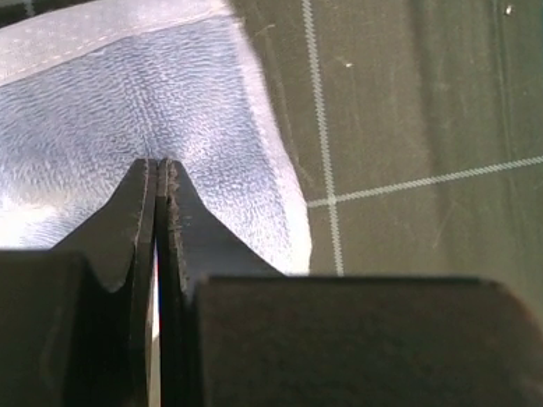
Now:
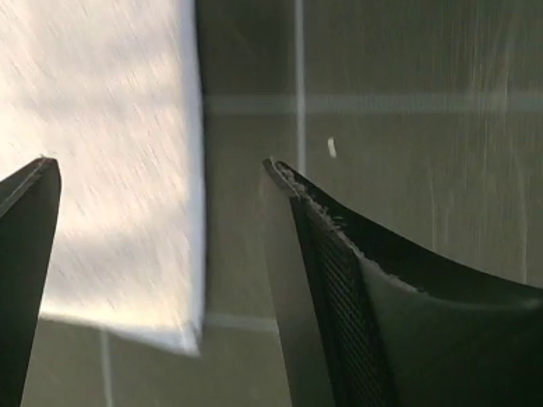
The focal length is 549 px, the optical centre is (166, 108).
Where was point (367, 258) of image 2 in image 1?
on the gripper
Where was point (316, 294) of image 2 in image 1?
on the gripper
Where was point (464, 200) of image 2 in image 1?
hidden
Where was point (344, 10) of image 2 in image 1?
out of view
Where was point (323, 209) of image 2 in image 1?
on the gripper
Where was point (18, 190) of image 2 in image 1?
on the gripper
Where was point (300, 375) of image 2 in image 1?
on the gripper
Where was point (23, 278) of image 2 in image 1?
on the gripper
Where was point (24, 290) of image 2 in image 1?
on the gripper
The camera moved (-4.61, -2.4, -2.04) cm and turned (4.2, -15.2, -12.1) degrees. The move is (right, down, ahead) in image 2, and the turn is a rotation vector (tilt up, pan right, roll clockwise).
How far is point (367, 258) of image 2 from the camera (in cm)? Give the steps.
Match in image 1: it moves with the camera, so can't triangulate
Depth by eye ≈ 8.3 cm
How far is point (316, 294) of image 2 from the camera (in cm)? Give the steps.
Match in image 1: it moves with the camera, so can't triangulate
Depth by eye ≈ 9.6 cm
